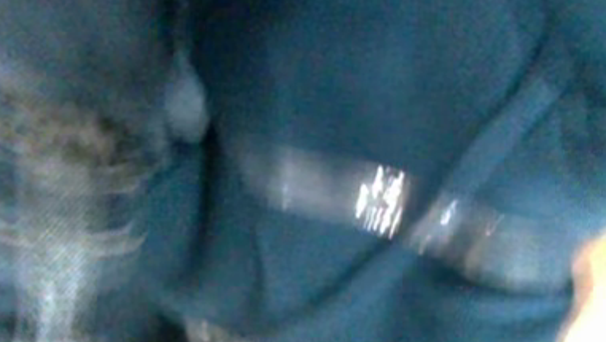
the spot at (x=48, y=298) depth (from camera):
11.3 centimeters
the spot at (x=61, y=255) depth value:
10.9 centimeters
camera depth of the spot at (x=27, y=204):
10.8 centimeters
farther object (the spot at (x=205, y=205) | the spot at (x=283, y=96)):
the spot at (x=205, y=205)
distance camera to the spot at (x=3, y=328):
11.8 centimeters
the spot at (x=298, y=185) camera range:
12.1 centimeters
d(the spot at (x=205, y=205), the spot at (x=298, y=185)):
3.2 centimeters
